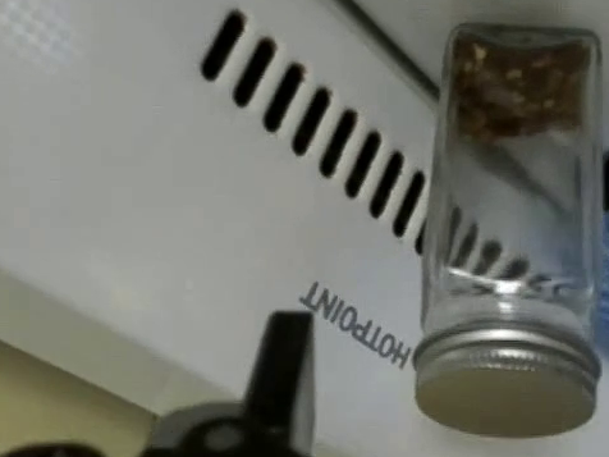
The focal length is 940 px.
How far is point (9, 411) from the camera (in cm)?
28.7
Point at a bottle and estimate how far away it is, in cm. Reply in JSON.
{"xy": [506, 361], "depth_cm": 20.2}
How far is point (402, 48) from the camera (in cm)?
27.1
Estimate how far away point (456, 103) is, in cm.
24.1
